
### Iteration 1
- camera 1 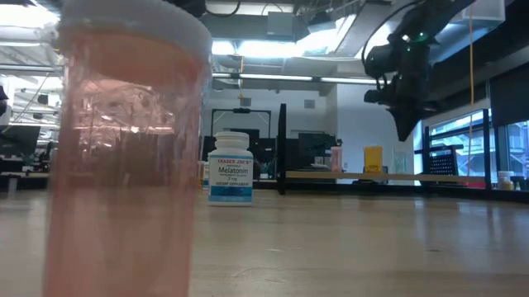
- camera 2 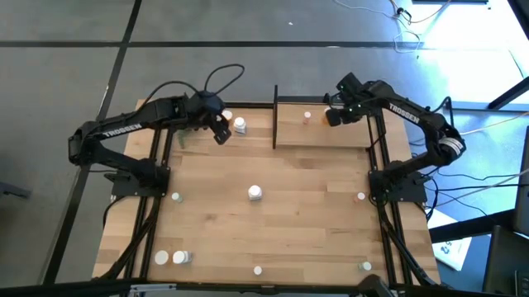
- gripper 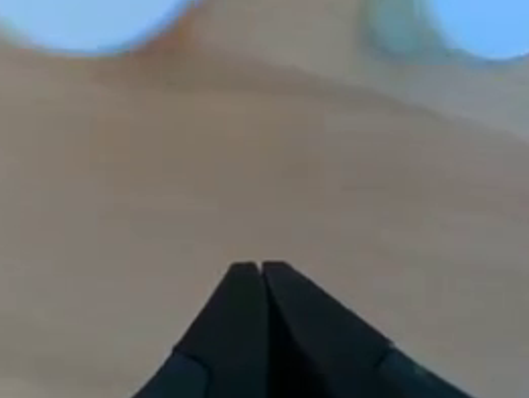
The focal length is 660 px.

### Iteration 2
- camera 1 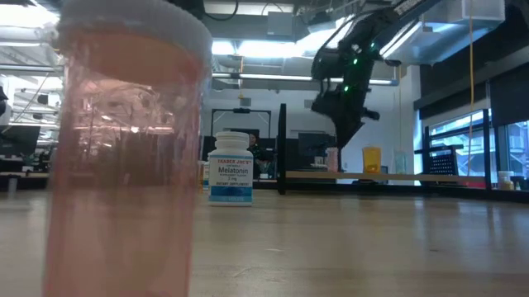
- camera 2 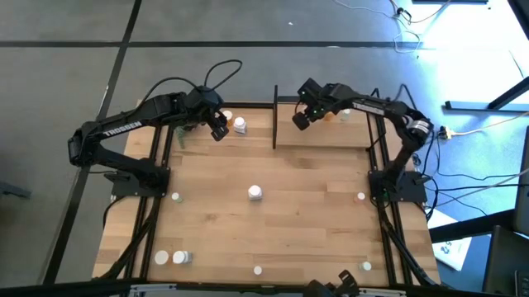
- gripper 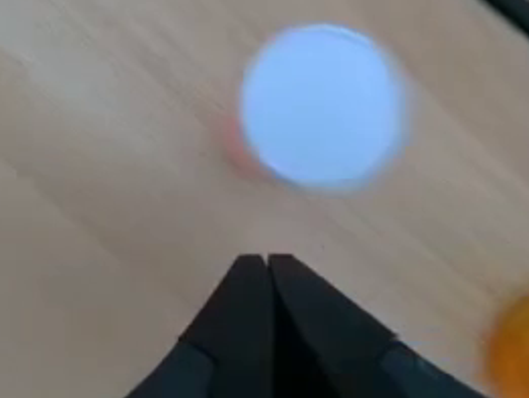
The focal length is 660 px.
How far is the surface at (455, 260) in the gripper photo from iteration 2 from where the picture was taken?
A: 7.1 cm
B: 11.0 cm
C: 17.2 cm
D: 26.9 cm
C
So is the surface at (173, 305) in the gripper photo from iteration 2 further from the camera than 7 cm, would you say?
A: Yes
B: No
A
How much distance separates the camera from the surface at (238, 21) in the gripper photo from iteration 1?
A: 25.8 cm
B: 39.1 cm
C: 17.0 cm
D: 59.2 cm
C
